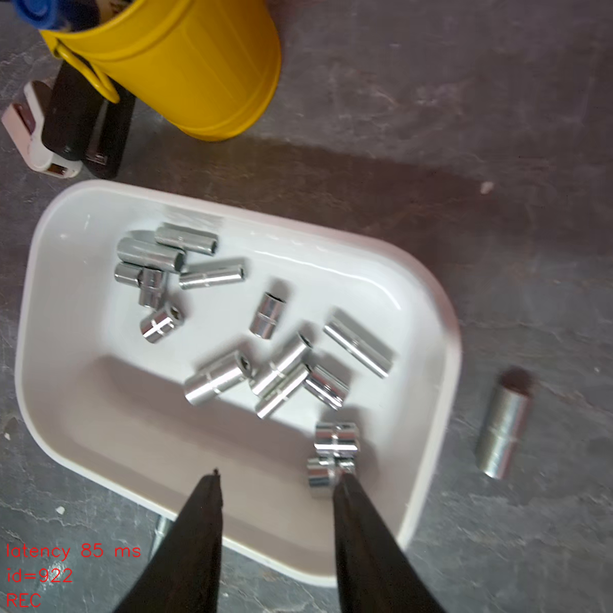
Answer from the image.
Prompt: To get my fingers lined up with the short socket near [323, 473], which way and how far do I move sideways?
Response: right by 3.1 cm

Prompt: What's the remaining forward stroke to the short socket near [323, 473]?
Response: about 8.9 cm

